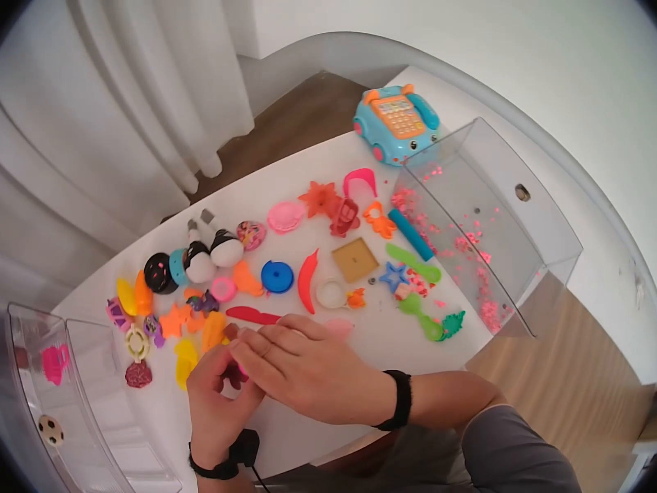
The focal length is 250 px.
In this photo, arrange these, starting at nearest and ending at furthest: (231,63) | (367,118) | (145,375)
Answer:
(145,375) → (367,118) → (231,63)

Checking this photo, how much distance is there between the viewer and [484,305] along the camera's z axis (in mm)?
359

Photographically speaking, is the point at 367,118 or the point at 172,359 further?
the point at 367,118

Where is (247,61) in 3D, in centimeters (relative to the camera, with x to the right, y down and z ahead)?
(-50.9, -114.0, 119.6)

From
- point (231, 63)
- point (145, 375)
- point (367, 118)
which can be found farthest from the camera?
point (231, 63)

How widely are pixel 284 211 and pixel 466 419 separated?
1.396 feet

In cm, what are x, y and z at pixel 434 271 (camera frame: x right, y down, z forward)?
(17.1, 4.1, 38.2)

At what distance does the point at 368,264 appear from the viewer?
384 mm

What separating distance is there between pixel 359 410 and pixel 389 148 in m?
0.398

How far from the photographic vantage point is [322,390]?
0.202 meters

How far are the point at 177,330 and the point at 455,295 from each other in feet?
1.488

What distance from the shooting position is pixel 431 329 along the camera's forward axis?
0.351 meters

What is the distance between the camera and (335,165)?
1.450 ft

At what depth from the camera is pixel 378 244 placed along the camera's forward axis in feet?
1.294

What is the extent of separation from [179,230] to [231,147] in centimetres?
109.6

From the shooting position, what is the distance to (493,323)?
13.76 inches

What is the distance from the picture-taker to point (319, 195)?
0.414 m

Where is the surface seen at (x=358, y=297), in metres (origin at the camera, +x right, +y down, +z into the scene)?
(0.043, 0.073, 0.361)

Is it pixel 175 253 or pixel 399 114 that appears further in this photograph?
pixel 399 114

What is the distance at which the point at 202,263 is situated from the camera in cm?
34.0

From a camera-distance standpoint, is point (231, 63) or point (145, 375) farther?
point (231, 63)

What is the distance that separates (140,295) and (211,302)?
13.6cm

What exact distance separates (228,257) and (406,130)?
1.167ft
